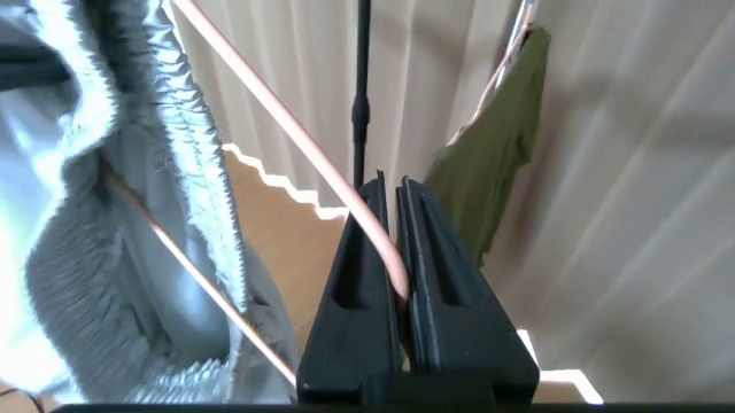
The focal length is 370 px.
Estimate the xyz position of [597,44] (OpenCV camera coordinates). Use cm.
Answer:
(35.3, -24.7, 55.6)

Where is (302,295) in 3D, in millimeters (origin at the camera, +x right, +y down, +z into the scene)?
(-211, 302, 1261)

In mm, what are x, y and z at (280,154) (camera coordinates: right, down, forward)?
(-288, -179, 1272)

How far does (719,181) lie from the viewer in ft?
1.927

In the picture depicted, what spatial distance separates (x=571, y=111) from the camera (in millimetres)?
645

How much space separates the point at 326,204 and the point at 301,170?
17.7 cm

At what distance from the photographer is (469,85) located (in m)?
0.721

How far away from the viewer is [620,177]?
2.199ft

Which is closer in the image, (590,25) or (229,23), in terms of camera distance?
(590,25)

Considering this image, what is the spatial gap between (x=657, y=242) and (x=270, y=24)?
982 millimetres

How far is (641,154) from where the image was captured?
62.5cm

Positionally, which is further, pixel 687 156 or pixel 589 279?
pixel 589 279

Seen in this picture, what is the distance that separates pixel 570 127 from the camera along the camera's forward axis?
26.15 inches

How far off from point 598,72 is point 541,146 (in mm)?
169

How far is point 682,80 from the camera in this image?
529 millimetres

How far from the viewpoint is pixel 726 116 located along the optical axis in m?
0.528

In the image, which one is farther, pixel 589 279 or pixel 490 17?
pixel 589 279

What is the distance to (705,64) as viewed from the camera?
504 mm

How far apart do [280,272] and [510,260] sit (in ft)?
2.526

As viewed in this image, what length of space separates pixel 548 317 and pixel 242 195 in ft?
3.762

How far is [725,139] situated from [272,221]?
1.294 m
